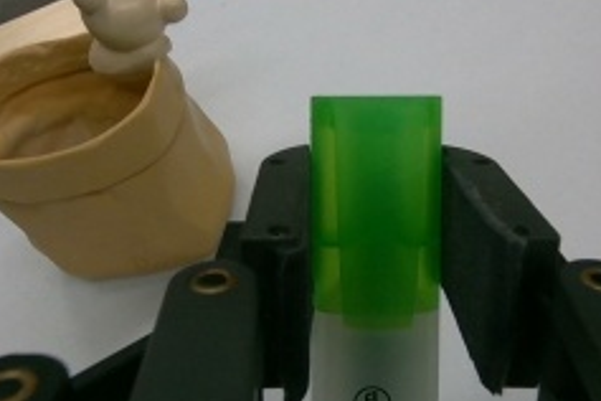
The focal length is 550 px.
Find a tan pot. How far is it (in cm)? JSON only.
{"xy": [92, 153], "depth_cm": 16.3}
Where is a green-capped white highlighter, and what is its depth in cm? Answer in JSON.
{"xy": [376, 135], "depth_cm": 9.1}
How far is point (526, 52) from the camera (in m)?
0.289
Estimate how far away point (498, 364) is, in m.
0.077
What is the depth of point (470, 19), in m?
0.311
